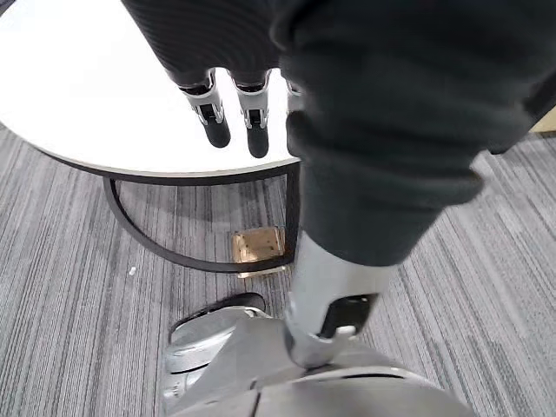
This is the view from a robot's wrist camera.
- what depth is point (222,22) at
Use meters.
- 0.072 meters
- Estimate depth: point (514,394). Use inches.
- 20.4 inches
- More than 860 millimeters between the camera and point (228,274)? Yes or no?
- No
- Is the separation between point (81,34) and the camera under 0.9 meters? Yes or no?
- Yes
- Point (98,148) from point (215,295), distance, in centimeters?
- 39.1 centimeters
